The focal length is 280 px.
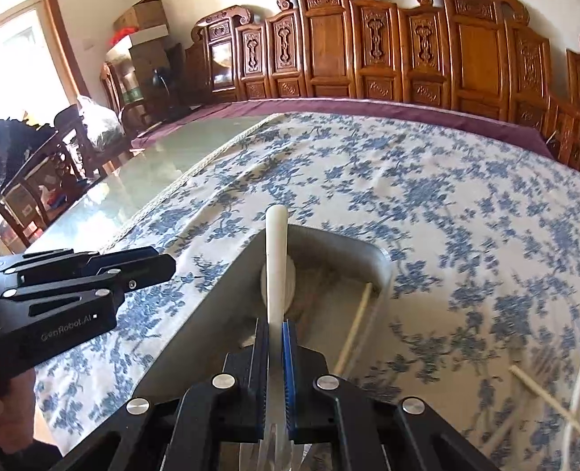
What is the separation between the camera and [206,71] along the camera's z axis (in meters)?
1.547

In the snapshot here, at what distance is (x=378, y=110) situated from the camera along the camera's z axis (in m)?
0.987

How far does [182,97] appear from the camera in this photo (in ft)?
5.363

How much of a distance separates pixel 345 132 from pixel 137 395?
552 mm

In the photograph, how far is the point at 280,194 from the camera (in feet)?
1.287

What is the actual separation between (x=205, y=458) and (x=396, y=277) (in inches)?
9.44

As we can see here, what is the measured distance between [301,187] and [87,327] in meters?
0.338

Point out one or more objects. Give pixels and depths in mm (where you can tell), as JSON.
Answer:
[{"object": "white spoon", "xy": [566, 451]}, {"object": "white fork", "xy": [277, 272], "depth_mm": 130}, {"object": "light chopstick", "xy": [558, 409]}]

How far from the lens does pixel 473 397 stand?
14.9 cm

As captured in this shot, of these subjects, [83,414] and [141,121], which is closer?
[83,414]

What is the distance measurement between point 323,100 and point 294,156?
867 millimetres

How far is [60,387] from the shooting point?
197 millimetres

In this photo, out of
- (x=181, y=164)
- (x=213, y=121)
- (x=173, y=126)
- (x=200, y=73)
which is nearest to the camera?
(x=181, y=164)

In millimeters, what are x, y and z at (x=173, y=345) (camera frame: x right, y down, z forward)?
(-85, 79, 177)

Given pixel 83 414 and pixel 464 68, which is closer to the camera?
pixel 83 414

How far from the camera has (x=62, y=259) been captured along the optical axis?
13.4cm

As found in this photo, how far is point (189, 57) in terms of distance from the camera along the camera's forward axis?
61.10 inches

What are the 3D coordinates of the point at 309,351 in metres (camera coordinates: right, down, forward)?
(0.008, 0.043, 0.097)
